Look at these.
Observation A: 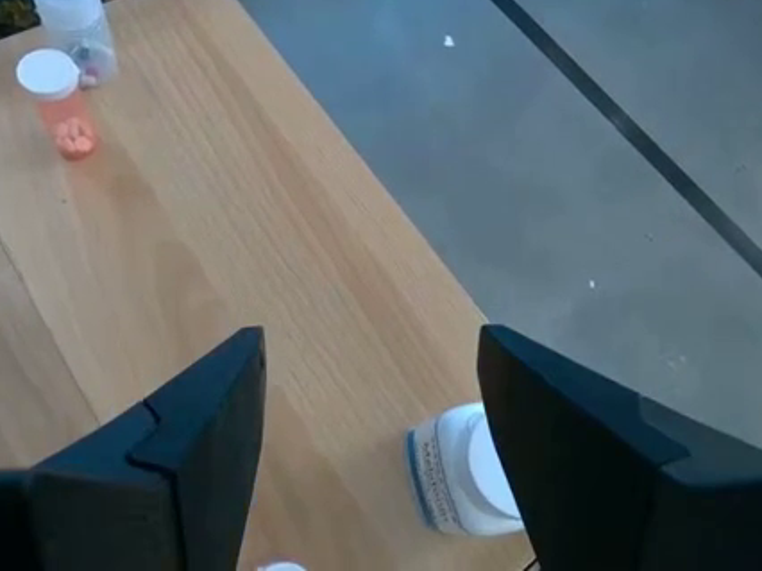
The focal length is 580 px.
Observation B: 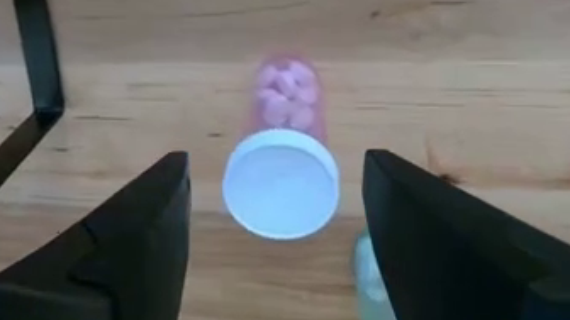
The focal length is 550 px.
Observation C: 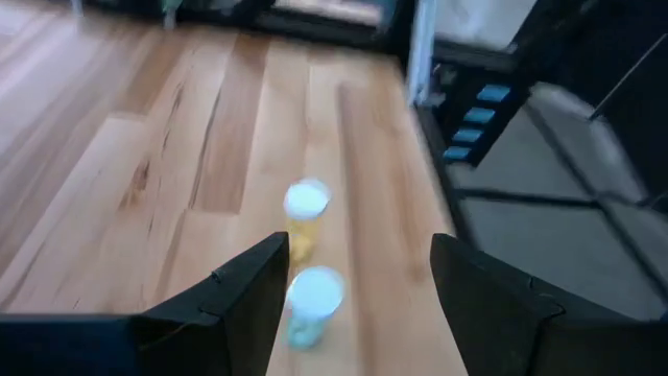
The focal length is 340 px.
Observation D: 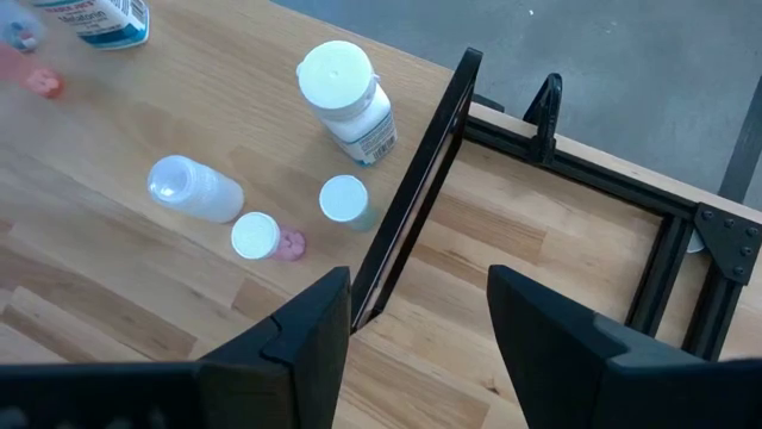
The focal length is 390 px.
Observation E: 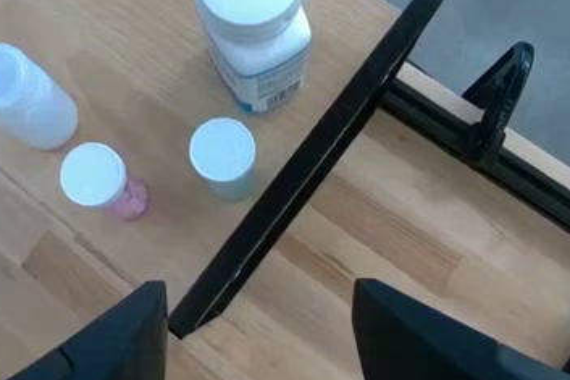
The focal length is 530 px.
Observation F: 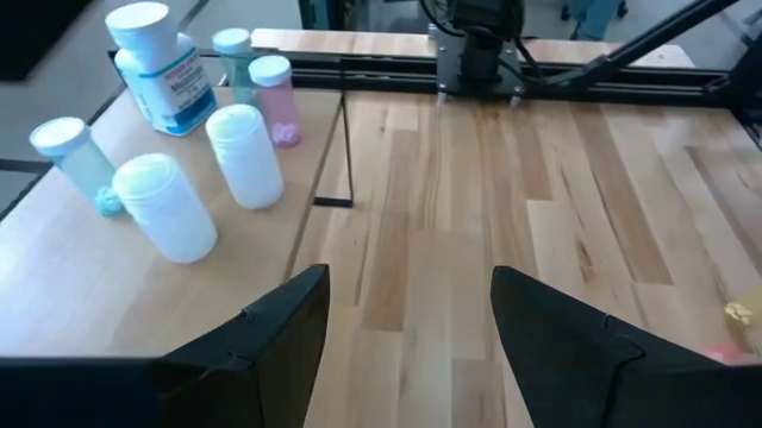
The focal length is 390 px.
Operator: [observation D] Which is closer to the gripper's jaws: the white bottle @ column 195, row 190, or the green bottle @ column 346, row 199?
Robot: The green bottle
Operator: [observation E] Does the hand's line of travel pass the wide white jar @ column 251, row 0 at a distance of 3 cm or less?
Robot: Nope
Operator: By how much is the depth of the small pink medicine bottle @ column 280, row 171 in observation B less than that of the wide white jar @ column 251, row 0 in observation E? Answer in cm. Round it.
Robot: 7 cm
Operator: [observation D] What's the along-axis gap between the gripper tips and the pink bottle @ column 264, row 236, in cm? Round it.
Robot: 10 cm
